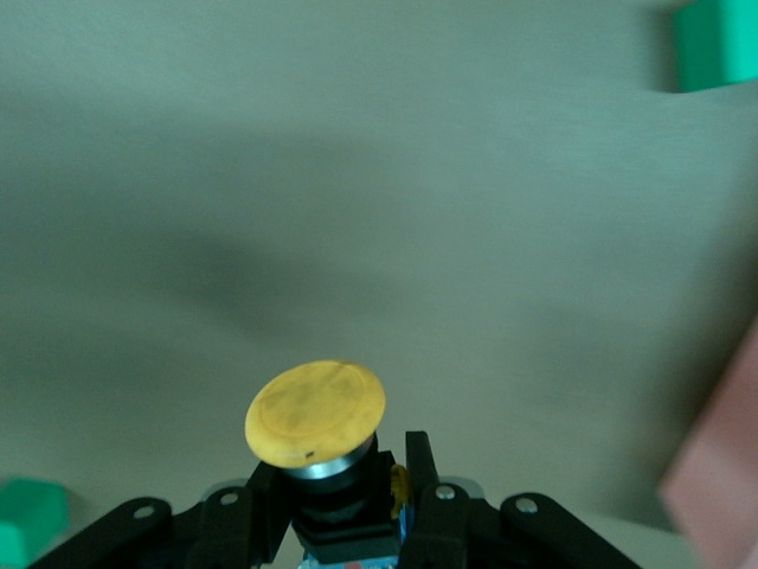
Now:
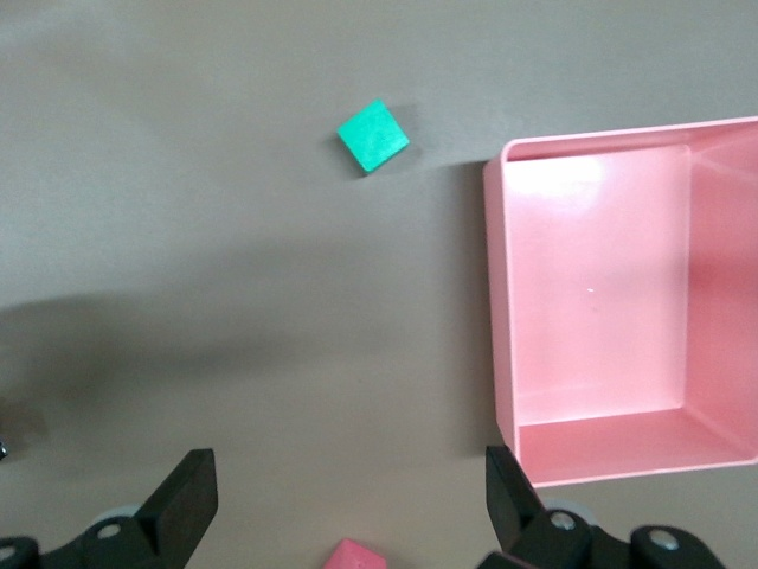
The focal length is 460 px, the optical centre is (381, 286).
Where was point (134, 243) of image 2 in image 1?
[292, 62]
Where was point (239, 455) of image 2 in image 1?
hidden
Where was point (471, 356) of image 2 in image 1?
[679, 397]
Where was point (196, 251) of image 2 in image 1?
[377, 109]
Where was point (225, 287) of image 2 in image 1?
[397, 178]
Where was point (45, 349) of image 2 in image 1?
[111, 171]
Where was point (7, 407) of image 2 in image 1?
[37, 231]
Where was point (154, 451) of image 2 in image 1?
[210, 359]
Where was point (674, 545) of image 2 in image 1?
on the gripper
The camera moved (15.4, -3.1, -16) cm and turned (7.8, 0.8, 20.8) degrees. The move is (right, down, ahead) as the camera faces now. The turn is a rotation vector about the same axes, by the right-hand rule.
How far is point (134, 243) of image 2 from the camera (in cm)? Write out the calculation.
Same point in image 1: (292, 62)
Lens distortion: small
Without the rotation = (292, 62) rotated by (-7.8, -0.8, -20.8) degrees = (230, 177)
Shift in x = 230 − 134 = 96 px
Pixels from centre = 230 − 381 = -151 px
Depth = (focal length × move right − pixels from centre × move ahead) ÷ shift = (460 × 15.4 − (-151) × (-16)) ÷ 96 = (7084 − 2416) ÷ 96 = 4668 ÷ 96 = 48.6 cm
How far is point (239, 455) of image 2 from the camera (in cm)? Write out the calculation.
Same point in image 1: hidden, so can't triangulate
Estimated depth ≈ 52.7 cm
